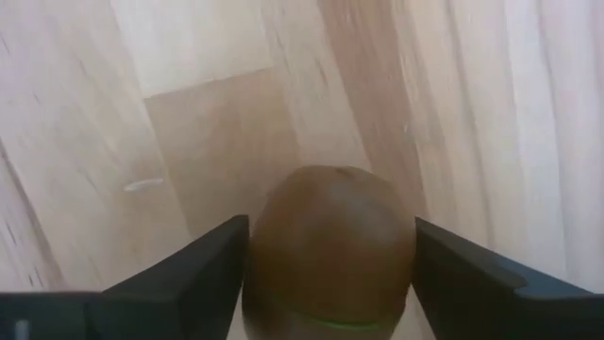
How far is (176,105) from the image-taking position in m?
0.105

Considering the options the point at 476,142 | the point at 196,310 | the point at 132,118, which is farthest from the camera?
the point at 476,142

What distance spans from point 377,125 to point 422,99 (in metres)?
0.021

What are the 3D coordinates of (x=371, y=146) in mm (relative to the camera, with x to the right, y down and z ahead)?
(28, -10, 118)

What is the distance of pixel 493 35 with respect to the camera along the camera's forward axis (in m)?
0.118

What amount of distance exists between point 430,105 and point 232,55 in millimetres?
77

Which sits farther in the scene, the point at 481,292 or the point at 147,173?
the point at 147,173

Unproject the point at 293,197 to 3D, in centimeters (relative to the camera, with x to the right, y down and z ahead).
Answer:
(-0.1, 0.7, 8.7)

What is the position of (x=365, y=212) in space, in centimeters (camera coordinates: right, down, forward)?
(1.8, 1.1, 8.2)

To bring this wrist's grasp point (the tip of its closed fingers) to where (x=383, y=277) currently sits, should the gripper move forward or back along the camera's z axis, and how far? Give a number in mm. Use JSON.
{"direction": "back", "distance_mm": 28}

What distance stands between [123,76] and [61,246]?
0.063m

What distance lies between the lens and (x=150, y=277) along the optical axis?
0.062 meters

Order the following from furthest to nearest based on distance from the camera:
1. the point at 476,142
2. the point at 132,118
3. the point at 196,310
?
1. the point at 476,142
2. the point at 132,118
3. the point at 196,310

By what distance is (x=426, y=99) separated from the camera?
11.9cm

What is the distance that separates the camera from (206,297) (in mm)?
69

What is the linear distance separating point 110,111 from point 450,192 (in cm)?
13.2

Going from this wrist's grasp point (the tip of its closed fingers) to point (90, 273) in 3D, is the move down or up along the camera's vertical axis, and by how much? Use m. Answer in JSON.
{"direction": "down", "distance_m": 0.018}

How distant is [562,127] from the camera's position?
0.131 meters

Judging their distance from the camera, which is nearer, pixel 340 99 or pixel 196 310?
pixel 196 310

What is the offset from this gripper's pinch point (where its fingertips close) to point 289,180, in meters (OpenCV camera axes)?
(-0.014, -0.016, -0.003)

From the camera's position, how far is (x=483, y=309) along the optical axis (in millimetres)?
66

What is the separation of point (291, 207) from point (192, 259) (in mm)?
29

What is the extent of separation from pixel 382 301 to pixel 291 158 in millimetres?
57

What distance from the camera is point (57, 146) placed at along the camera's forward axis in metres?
0.101

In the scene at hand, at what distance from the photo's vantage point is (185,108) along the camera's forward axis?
4.14 inches

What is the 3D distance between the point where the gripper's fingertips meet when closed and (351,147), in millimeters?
31

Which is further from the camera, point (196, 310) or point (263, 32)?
point (263, 32)
